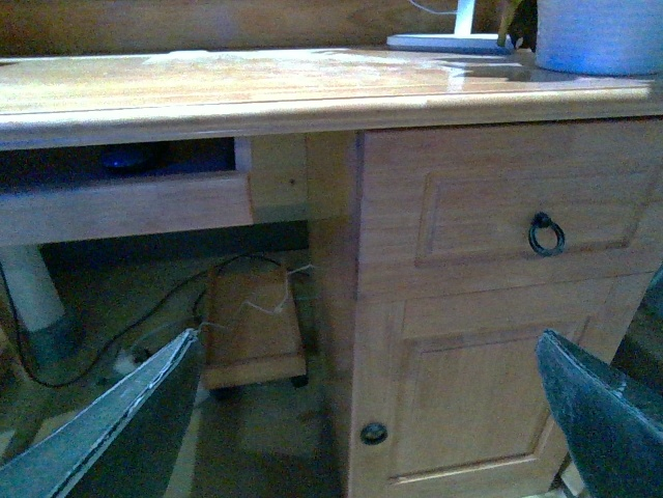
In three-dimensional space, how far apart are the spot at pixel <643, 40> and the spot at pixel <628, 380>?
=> A straight line from the spot at pixel <643, 40> to the spot at pixel <628, 380> would be 50.9 centimeters long.
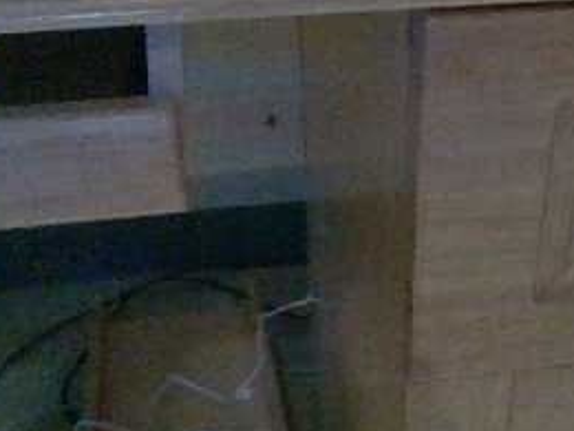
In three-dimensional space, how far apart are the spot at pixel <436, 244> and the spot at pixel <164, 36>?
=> A straight line from the spot at pixel <436, 244> to the spot at pixel <164, 36> would be 15.7 centimeters long.
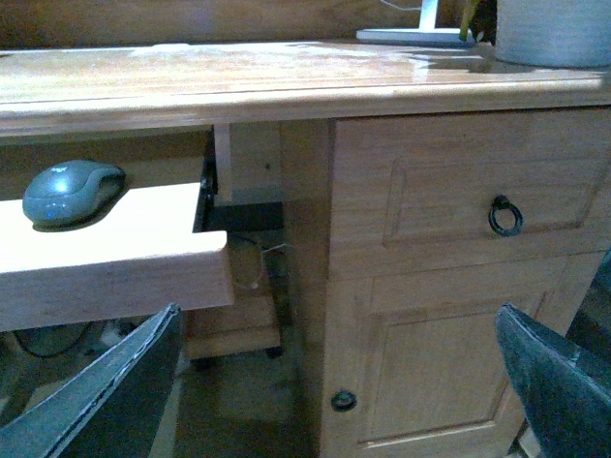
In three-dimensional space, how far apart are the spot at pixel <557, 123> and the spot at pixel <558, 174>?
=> A straight line from the spot at pixel <557, 123> to the spot at pixel <558, 174> would be 6.6 centimeters long.
